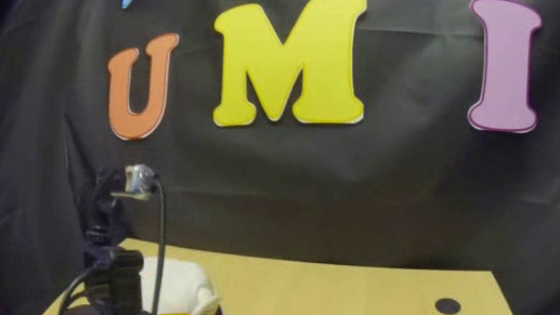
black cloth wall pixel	x=379, y=180
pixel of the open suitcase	No open suitcase in view
